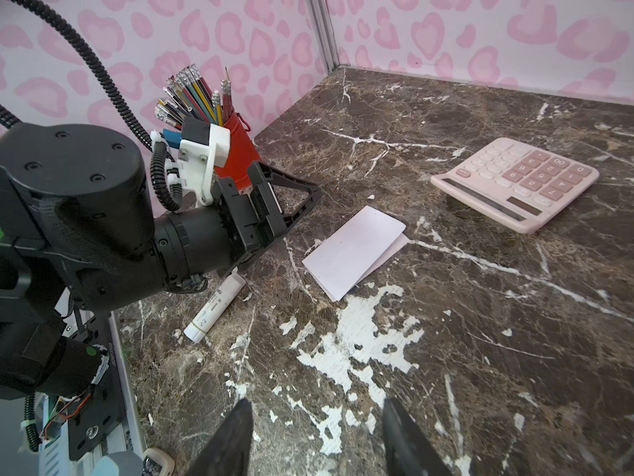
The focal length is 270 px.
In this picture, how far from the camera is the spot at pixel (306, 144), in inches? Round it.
22

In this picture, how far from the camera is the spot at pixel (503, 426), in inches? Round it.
9

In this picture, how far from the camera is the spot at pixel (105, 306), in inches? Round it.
7

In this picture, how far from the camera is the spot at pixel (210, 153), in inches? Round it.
9

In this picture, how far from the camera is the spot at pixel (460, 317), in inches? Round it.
11

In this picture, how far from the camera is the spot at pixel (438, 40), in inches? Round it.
20

